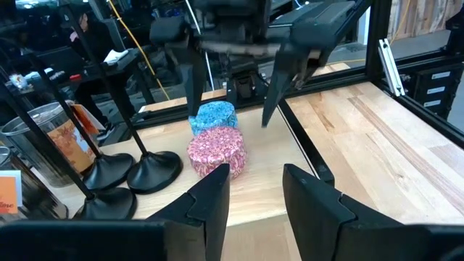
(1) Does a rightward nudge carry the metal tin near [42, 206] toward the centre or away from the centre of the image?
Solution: toward the centre
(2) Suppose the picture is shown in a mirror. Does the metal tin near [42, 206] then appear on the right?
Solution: yes
